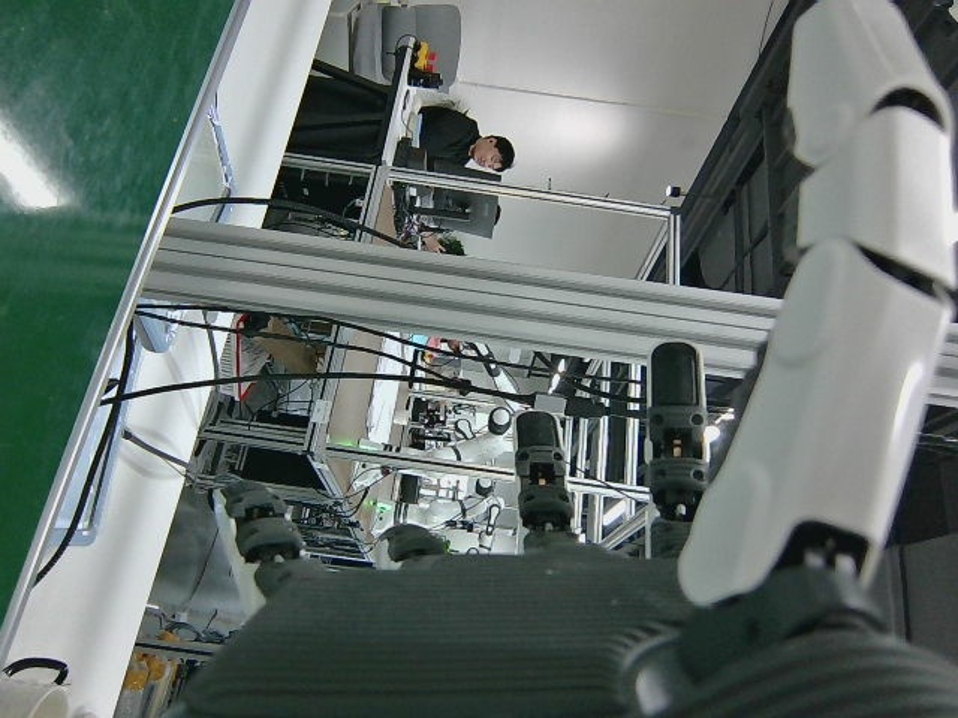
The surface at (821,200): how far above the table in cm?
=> 22.7 centimeters.
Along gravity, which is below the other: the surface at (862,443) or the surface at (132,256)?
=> The surface at (132,256).
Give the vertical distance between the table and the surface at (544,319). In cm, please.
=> 23.8 centimeters.
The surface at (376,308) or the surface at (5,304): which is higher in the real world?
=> The surface at (376,308).
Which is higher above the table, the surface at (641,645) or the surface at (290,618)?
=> The surface at (641,645).
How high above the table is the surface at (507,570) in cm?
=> 19.2 centimeters.
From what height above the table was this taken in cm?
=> 17.5 centimeters.
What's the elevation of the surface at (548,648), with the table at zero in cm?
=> 19.7 centimeters.
